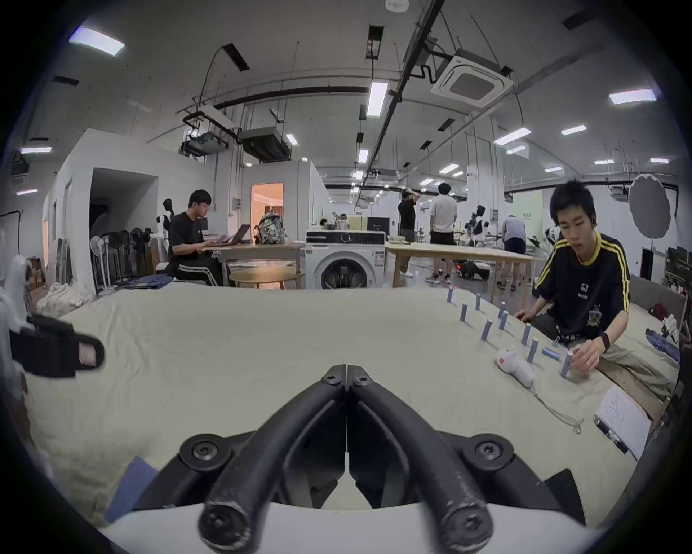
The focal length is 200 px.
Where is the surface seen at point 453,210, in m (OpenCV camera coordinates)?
(1.839, -1.138, 3.091)

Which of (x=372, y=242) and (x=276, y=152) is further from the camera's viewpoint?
(x=276, y=152)

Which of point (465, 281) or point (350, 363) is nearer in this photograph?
point (350, 363)

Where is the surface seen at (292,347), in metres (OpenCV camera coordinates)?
(-0.139, 0.184, 0.502)

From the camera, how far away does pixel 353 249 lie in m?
1.477

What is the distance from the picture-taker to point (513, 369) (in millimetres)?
342

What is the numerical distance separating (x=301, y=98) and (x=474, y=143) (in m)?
5.536

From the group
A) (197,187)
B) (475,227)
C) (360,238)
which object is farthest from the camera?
(197,187)

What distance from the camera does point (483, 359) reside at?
0.426m

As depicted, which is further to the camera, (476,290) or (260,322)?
(476,290)

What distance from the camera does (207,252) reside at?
168.6 cm

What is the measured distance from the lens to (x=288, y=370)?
0.411 meters

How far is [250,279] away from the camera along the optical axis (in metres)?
1.703

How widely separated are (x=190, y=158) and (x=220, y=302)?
242.11 inches

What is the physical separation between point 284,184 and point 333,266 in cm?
551.2

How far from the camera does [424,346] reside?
510mm

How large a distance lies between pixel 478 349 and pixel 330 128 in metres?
8.066

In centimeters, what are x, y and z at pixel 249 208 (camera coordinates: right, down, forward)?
(-316.4, -226.5, 602.9)

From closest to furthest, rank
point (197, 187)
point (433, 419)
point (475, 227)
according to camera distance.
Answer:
point (433, 419) → point (475, 227) → point (197, 187)

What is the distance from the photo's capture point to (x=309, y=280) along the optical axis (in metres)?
1.544

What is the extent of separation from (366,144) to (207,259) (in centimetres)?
739.1

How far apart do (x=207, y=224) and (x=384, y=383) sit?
6819mm

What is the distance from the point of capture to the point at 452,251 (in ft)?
4.898
